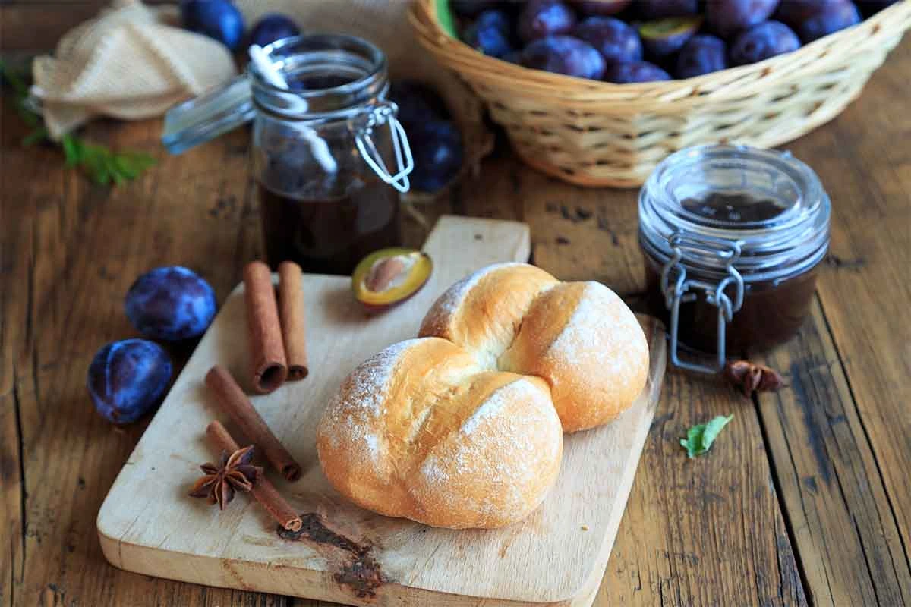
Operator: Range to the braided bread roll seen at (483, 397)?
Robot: 64.3 centimeters.
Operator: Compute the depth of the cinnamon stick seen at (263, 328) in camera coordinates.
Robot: 75.0 centimeters.
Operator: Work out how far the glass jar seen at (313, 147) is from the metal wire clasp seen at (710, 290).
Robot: 23.3 centimeters.
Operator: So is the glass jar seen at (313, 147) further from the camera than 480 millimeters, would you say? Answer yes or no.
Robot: Yes.
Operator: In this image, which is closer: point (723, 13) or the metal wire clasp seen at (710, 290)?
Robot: The metal wire clasp seen at (710, 290).
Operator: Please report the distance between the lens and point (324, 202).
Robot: 79.7 centimeters.
